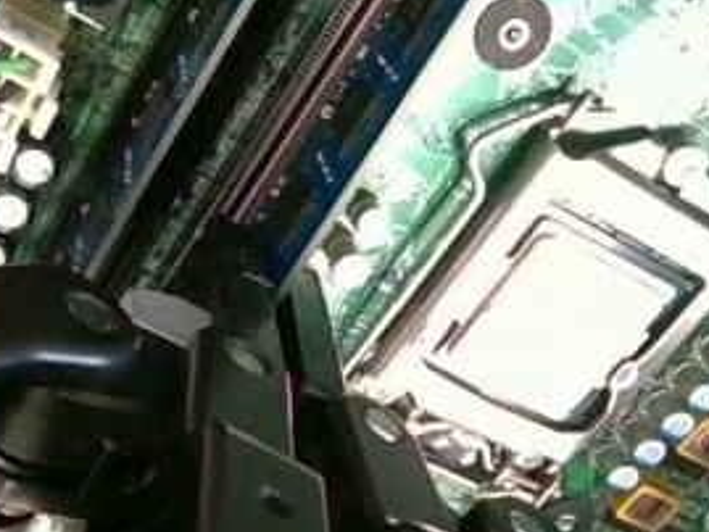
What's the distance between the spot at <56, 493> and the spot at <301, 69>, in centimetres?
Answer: 7.9
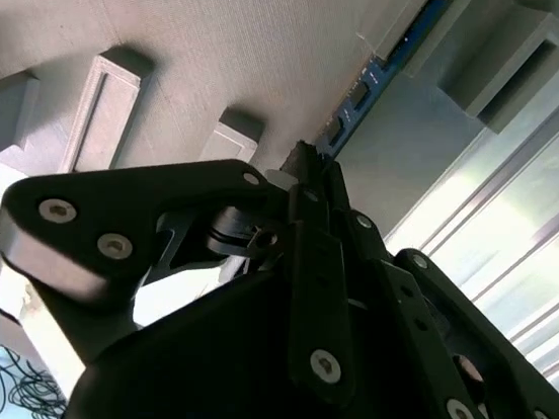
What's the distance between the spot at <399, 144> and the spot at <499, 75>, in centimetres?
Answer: 4.7
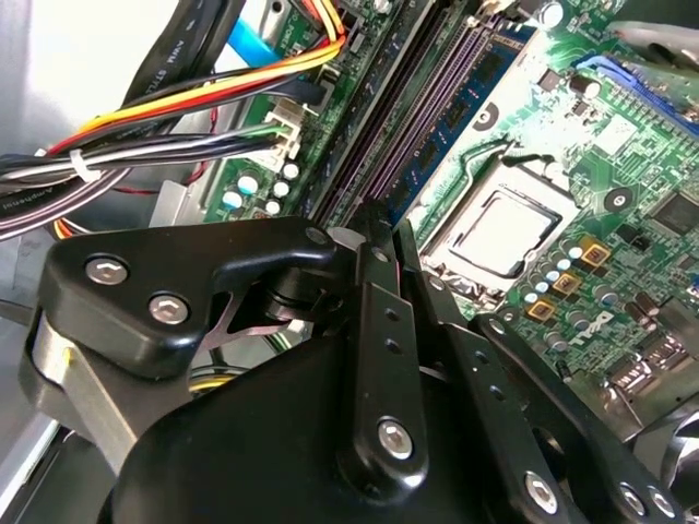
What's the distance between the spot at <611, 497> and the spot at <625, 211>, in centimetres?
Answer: 14.8
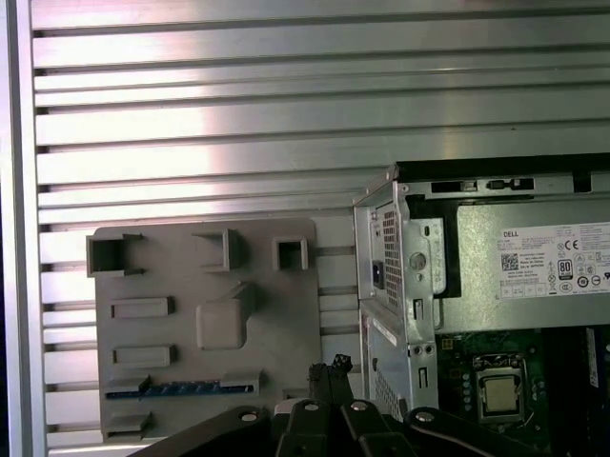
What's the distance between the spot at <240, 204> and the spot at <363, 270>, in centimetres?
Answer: 13.9
